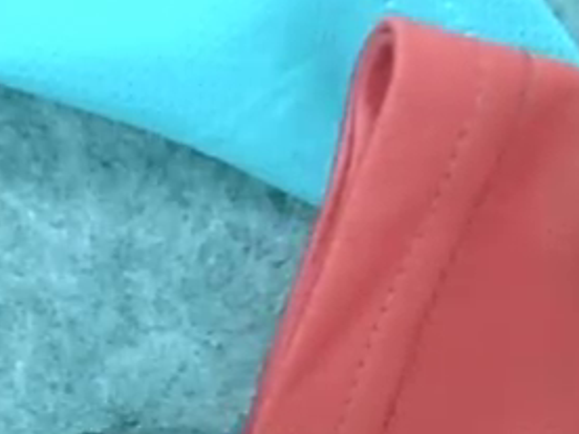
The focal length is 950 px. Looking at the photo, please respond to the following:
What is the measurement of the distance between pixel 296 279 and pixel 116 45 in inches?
1.43

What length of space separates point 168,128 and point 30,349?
35 mm

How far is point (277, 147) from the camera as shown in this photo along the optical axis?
0.122 meters

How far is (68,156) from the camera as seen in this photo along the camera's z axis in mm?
124

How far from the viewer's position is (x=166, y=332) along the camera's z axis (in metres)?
0.126

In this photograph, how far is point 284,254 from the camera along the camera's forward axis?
129mm

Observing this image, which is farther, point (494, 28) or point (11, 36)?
point (494, 28)

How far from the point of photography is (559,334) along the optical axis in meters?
0.127

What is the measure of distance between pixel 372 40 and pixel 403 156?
0.048ft

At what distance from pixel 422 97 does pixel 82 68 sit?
3.9cm

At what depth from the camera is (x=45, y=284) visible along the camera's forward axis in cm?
12.4

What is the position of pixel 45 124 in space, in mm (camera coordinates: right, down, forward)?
(-32, -12, 124)

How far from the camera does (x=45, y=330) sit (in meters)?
0.123

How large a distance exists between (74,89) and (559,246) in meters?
0.063

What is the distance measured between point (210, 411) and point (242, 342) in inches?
0.41

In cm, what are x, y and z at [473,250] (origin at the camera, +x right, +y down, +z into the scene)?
(2.2, 0.4, 12.3)

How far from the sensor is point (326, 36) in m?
0.122

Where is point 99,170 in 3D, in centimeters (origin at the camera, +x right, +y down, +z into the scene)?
(-2.5, -0.6, 12.5)

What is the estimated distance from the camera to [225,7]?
116 mm
